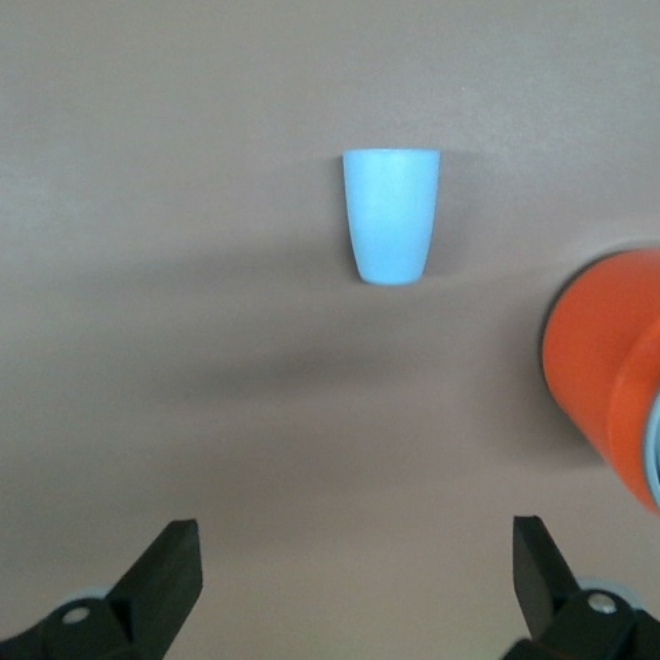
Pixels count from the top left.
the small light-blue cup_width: 6.8 centimeters
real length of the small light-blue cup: 10.6 centimeters
